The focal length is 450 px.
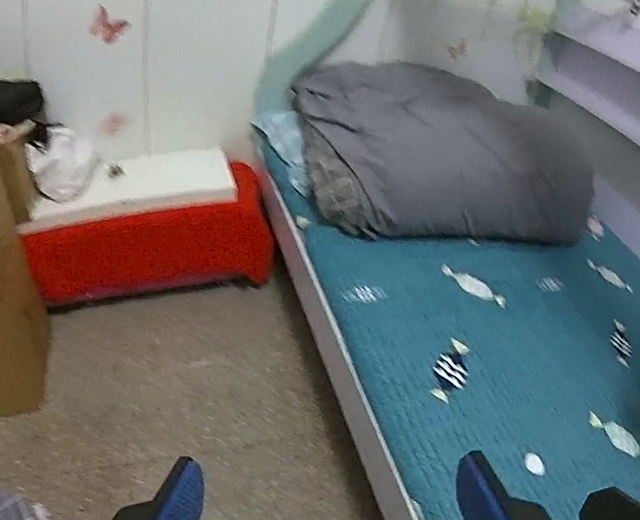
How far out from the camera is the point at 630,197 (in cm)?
136.3

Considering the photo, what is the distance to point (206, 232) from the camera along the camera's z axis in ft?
4.42

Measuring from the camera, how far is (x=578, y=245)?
4.293 ft

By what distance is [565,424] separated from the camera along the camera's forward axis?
0.75m

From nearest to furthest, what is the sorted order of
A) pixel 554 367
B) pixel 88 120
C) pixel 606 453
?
pixel 606 453
pixel 554 367
pixel 88 120

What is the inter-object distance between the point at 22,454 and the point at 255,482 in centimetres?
67.1

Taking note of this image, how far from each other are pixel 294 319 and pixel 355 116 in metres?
0.69

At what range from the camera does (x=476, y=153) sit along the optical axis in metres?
1.09

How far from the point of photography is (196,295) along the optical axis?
151.3 centimetres

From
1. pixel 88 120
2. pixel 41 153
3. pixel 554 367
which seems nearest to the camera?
pixel 554 367

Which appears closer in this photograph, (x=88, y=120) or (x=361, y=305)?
(x=361, y=305)

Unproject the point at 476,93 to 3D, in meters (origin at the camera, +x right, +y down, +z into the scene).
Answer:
(0.539, -0.607, 1.446)

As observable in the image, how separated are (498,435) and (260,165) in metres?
1.17

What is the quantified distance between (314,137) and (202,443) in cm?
87.8

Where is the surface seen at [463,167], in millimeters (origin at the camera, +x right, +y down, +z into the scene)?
(356, -243, 1078)

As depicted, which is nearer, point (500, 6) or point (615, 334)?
point (615, 334)

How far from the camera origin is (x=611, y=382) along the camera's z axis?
2.790 feet

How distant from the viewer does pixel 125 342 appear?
1.32 metres

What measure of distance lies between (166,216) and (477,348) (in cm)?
92.8

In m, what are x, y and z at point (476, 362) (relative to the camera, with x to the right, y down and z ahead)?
(0.318, 0.200, 0.856)

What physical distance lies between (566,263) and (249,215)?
3.193 feet

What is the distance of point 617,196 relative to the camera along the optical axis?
1424 mm

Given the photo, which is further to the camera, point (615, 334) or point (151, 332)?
point (151, 332)
